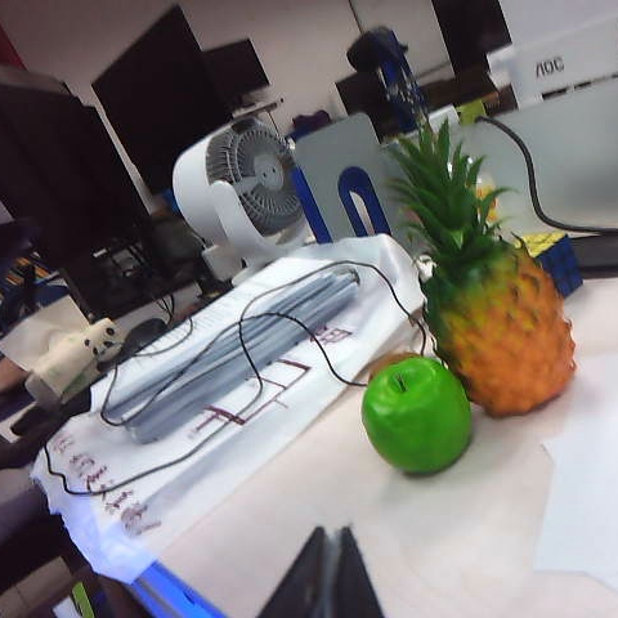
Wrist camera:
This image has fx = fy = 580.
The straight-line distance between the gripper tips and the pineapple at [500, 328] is thirty-three centimetres.
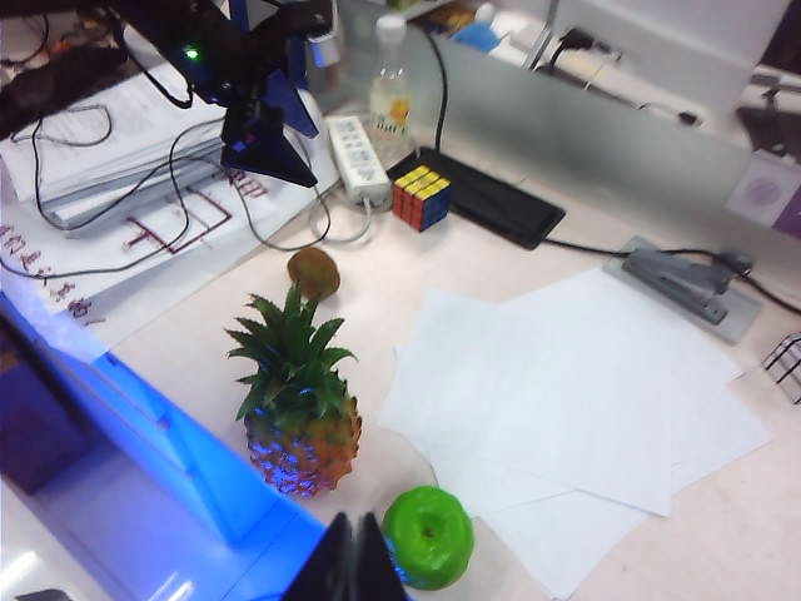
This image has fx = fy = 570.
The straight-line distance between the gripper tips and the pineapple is thirty-seven centimetres.
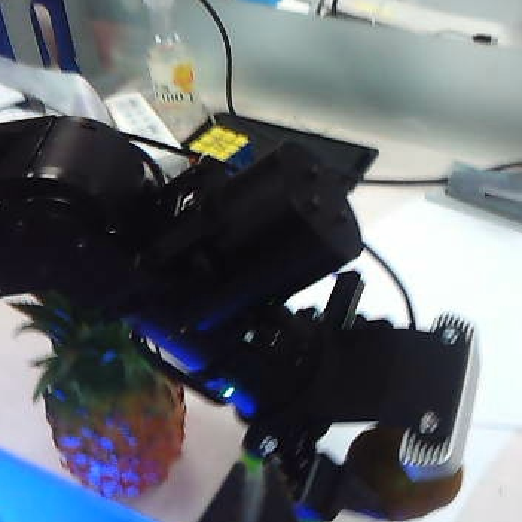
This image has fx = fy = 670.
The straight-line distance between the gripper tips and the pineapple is forty-three centimetres.
